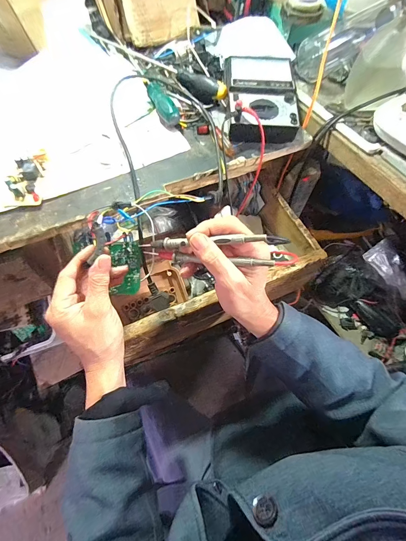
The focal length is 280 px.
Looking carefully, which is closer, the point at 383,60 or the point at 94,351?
the point at 94,351

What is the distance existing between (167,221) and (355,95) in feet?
1.303

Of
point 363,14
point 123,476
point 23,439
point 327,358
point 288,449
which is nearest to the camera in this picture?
point 123,476

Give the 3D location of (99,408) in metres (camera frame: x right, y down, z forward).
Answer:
(-0.116, 0.154, 0.319)

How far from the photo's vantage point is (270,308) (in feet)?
1.105

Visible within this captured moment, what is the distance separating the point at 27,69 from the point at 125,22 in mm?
201

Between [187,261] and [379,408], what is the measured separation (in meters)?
0.273

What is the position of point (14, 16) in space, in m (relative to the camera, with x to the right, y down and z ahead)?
(-0.306, -0.413, 0.437)

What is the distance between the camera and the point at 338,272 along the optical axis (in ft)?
2.400

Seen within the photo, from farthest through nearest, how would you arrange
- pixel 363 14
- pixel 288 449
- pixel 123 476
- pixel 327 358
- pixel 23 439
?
pixel 23 439, pixel 363 14, pixel 288 449, pixel 327 358, pixel 123 476

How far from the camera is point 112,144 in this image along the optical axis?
424mm

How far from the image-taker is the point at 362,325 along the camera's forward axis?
0.715 meters

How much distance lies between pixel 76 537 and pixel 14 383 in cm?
74.2

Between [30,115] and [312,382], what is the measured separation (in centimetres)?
58.9

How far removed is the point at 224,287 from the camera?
0.294 meters

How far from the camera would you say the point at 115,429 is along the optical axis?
308mm

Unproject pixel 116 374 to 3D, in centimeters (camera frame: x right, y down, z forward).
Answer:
(-9.8, 11.7, 32.0)

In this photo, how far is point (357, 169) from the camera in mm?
462

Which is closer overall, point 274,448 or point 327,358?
point 327,358

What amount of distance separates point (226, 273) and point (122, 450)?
0.721 feet

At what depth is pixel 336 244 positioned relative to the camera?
2.575 ft

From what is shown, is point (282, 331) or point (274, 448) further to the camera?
point (274, 448)

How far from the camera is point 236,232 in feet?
0.950
